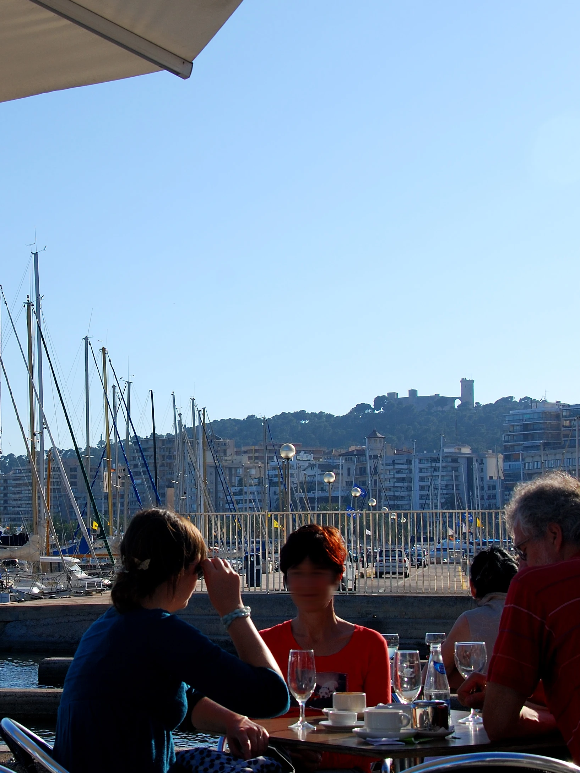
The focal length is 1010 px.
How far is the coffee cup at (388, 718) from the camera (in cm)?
294.7
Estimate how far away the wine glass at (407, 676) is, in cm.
323.6
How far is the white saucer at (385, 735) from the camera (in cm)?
291.2
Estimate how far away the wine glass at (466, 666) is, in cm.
328.7
